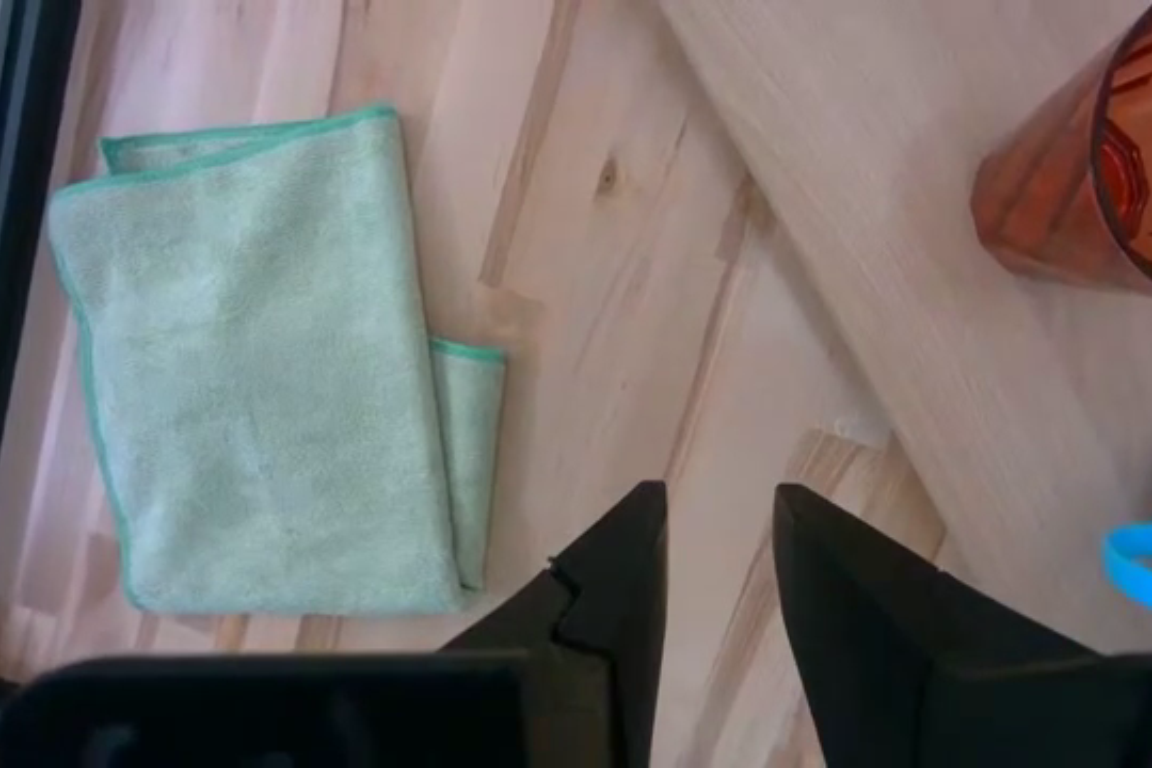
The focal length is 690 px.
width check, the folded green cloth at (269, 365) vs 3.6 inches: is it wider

yes

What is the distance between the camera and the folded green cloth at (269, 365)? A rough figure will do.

34 centimeters from the camera.

